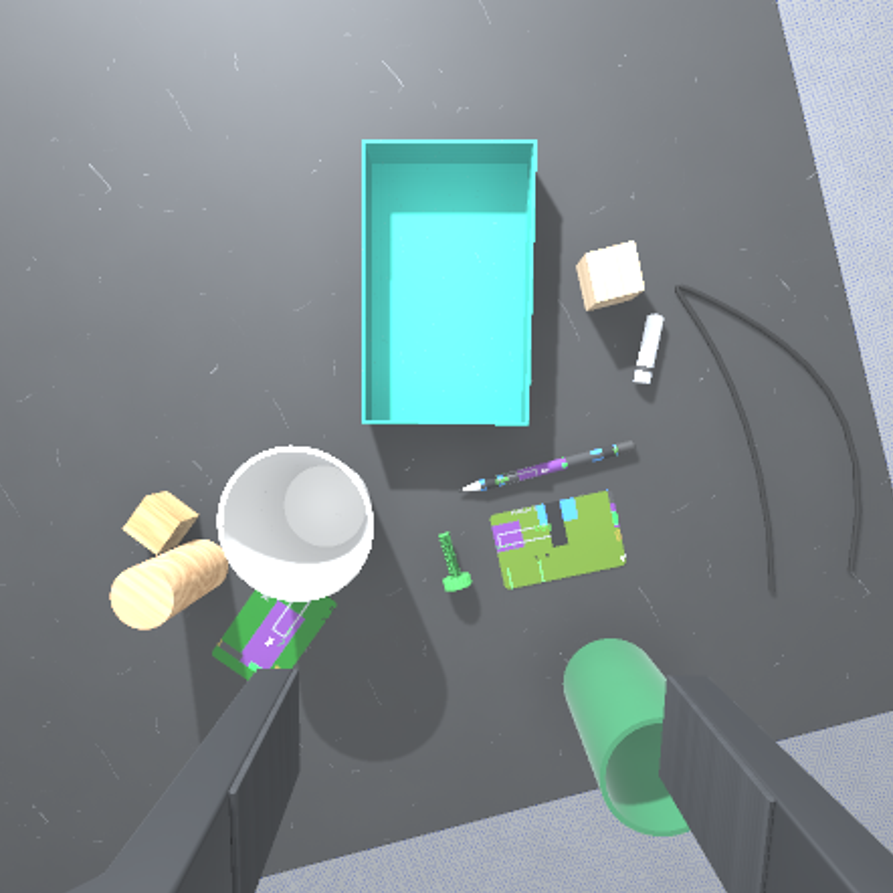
The straight-line distance between the gripper tips and the cylinder is 28 centimetres.
The straight-line distance between the gripper tips and the block @ (611, 275) is 32 centimetres.
The straight-line distance between the gripper tips and the pen is 30 centimetres.
The straight-line distance between the gripper tips and the card @ (558, 540) is 30 centimetres.
The straight-line distance between the gripper tips and the mug @ (613, 710) is 24 centimetres.
The straight-line distance between the gripper tips and the cup @ (295, 524) is 32 centimetres.
